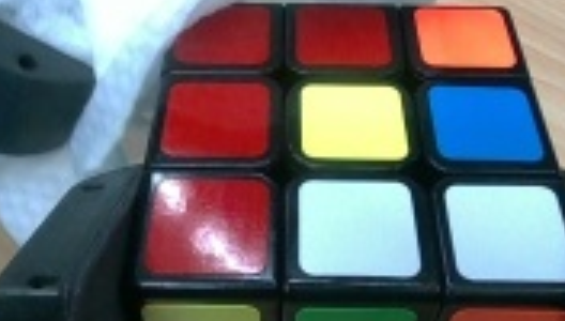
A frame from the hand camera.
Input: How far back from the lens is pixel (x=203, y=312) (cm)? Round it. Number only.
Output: 7
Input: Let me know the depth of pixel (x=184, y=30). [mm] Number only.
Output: 99
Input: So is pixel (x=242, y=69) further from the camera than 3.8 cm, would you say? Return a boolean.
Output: true
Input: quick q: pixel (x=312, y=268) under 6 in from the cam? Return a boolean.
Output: true
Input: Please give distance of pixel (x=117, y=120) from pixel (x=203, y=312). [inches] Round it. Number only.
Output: 2
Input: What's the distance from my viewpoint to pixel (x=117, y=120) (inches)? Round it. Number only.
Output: 4
